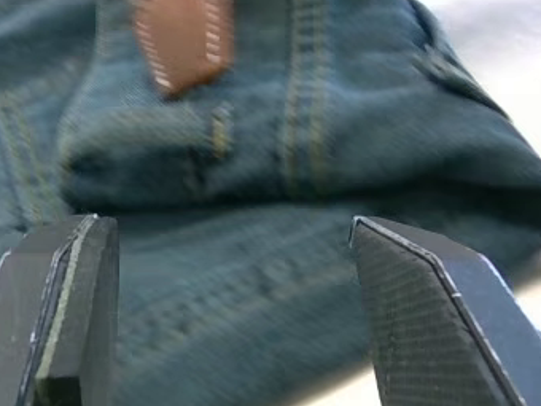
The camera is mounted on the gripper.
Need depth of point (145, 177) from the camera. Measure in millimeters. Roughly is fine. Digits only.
187
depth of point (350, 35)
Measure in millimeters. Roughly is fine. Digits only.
214
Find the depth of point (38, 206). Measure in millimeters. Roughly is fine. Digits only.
189
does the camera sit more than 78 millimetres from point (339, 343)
Yes.
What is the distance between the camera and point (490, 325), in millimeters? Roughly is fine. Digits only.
67
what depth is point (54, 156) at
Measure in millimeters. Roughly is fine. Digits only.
205
